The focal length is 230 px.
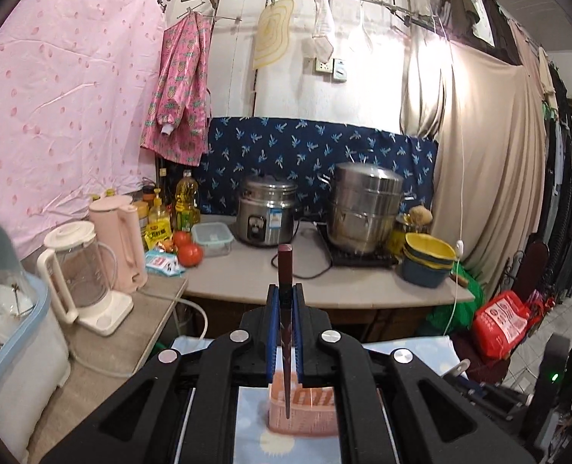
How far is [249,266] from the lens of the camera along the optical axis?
789 mm

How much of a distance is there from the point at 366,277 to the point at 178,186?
0.801 meters

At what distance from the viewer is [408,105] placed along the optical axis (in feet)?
3.286

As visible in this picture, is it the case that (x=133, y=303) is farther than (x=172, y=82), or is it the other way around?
(x=172, y=82)

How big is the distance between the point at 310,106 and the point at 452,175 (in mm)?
790

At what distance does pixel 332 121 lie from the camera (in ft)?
3.592

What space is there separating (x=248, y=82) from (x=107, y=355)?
1.234m

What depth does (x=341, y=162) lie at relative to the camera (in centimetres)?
106.4

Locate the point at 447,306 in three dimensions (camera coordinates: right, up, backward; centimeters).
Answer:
(70.5, -32.7, -81.1)

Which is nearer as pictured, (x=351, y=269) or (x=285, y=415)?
(x=285, y=415)

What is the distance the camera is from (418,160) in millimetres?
1005

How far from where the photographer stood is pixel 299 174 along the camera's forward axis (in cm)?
109.4

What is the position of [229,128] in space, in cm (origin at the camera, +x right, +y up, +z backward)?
(-26.4, 48.4, -99.8)

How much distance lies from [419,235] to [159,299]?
94.2 cm

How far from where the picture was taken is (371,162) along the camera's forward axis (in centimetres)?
106.1

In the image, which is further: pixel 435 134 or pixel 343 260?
pixel 435 134

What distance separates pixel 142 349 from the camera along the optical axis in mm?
371

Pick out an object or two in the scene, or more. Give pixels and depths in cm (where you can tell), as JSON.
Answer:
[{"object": "blender", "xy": [83, 276]}, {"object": "dark red chopstick", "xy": [285, 272]}, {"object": "pink utensil basket", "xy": [308, 417], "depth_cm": 26.5}]
